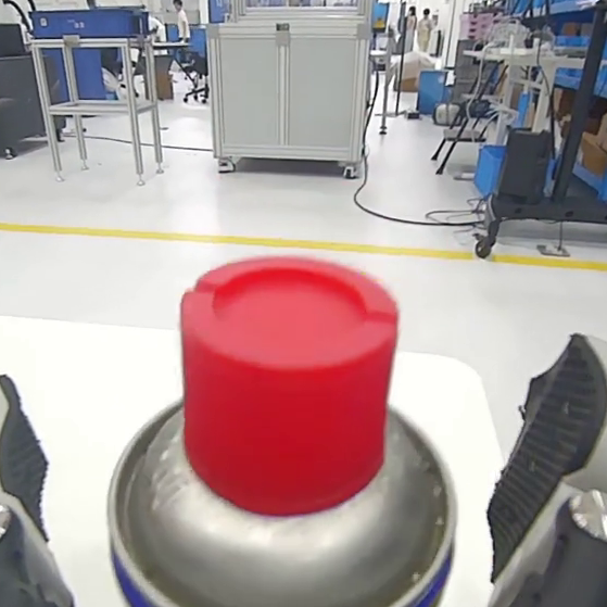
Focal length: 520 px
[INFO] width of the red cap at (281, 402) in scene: 2.9cm
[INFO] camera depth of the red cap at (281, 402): 6.6cm
